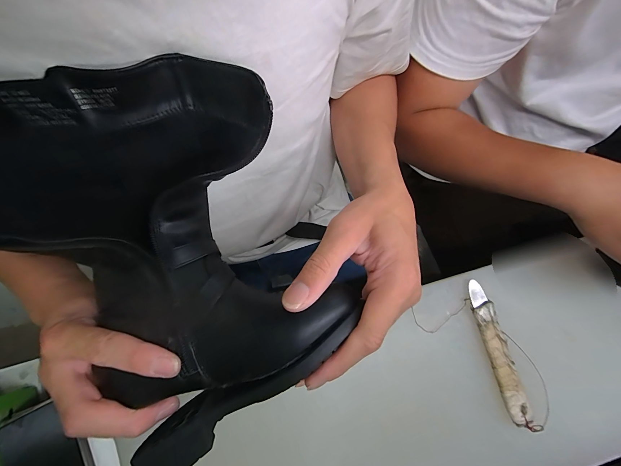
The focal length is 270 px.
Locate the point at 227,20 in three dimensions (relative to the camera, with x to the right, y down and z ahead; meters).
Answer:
(-0.051, -0.130, 0.168)

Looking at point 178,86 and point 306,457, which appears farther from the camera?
point 306,457

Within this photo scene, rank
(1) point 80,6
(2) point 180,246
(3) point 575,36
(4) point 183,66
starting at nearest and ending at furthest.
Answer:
1. (1) point 80,6
2. (4) point 183,66
3. (2) point 180,246
4. (3) point 575,36

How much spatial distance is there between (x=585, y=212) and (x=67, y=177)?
1.556 ft

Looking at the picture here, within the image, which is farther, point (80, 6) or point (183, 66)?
point (183, 66)

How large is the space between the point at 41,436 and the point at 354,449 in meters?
0.371

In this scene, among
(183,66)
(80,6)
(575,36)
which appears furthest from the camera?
(575,36)

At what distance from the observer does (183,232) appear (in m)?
0.224

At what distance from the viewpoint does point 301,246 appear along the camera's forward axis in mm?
496

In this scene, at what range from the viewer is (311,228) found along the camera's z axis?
42.9 cm

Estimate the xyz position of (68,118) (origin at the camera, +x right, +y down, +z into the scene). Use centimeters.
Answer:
(-15.4, -7.3, 17.5)

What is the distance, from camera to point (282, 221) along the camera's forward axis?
368 millimetres

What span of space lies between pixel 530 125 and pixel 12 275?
2.259 feet

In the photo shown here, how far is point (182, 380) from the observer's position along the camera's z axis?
7.48 inches

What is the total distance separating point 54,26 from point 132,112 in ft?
0.165

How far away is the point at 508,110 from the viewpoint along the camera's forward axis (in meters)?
0.422

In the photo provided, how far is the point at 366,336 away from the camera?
0.177 m

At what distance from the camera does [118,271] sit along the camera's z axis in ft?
0.721

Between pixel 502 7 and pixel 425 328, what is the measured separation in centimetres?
34.8

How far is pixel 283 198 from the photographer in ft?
1.110

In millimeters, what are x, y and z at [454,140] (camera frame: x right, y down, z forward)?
(183, -118, 349)

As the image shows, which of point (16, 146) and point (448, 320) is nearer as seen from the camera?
point (16, 146)

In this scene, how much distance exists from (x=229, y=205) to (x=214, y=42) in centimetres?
15.3
